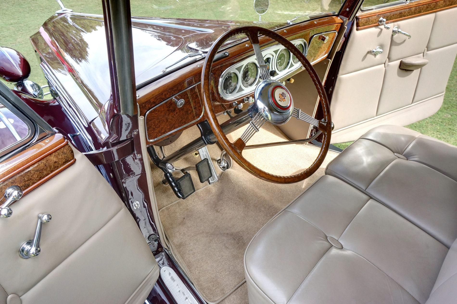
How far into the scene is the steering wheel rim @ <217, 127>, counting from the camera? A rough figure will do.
It's about 0.94 m away.
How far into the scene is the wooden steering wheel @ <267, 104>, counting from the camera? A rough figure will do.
It's about 1.01 m away.
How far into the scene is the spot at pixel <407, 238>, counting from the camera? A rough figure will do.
It's about 0.97 m away.
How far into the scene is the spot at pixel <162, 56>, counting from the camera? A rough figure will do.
It's about 1.10 m away.
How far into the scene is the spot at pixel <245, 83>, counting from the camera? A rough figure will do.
It's about 1.25 m away.
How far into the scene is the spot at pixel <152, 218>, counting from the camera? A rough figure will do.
It's about 1.12 m away.
